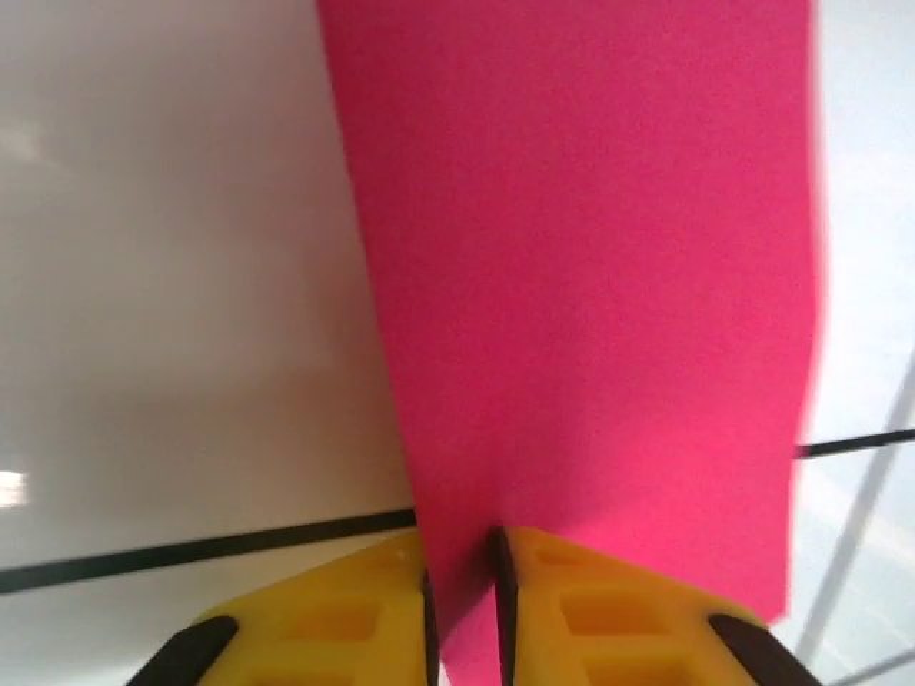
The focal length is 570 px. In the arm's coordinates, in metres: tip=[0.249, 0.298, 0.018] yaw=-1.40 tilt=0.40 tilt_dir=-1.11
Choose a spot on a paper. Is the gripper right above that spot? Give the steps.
Paper: pixel (601, 286)
Where the gripper would land: (460, 542)
Error right in the picture ≈ 0.026 m
Error up in the picture ≈ 0.041 m
Picture right, in the arm's axes = (cos(yaw), sin(yaw)) = (cos(-1.40), sin(-1.40)) = (0.170, -0.985)
Picture up, in the arm's axes = (-sin(yaw), cos(yaw)) = (0.985, 0.170)
Move = error right * picture right + error up * picture up = 0.026 * (0.170, -0.985) + 0.041 * (0.985, 0.170) = (0.045, -0.019) m
Goal = tip + move = (0.249, 0.298) + (0.045, -0.019) = (0.294, 0.279) m
Distance to move = sqrt(0.045^2 + (-0.019)^2) = 0.049 m
Lined up (within 0.02 m)? 0.049 >= 0.02, so no
